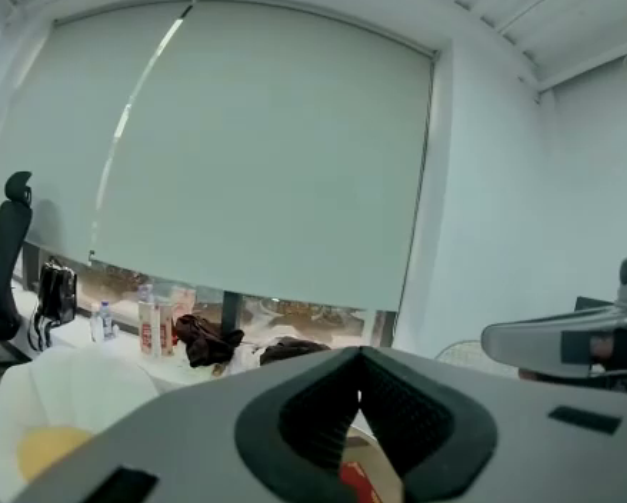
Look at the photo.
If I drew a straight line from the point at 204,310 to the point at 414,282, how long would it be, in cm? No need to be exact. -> 125 cm
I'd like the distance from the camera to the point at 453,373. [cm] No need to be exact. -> 6 cm
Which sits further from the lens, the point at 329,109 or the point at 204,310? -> the point at 204,310
